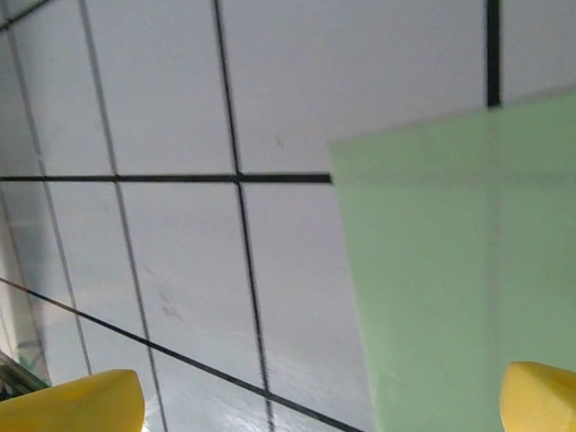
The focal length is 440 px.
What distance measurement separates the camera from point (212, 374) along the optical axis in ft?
0.741

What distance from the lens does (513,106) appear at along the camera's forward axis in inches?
4.19

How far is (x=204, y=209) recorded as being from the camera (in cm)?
19.9

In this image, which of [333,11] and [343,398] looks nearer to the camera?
[333,11]

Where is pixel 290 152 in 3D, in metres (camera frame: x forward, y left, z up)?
(0.158, -0.001, 0.023)

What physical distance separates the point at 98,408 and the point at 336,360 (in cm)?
10.4

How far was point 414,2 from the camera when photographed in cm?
11.7

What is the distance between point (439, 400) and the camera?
0.455ft

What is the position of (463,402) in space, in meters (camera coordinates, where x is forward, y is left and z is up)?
(0.133, -0.056, -0.059)

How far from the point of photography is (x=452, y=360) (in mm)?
133

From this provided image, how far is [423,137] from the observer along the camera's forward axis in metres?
0.124

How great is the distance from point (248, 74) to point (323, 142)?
0.135ft

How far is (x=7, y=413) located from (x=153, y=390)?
0.219 m

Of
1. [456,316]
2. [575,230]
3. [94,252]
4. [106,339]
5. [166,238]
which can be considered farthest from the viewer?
[106,339]

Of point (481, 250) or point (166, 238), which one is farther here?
point (166, 238)

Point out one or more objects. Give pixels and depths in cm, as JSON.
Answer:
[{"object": "paper", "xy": [509, 246], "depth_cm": 11.4}]

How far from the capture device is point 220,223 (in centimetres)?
19.3

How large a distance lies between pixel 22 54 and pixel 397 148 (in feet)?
0.884
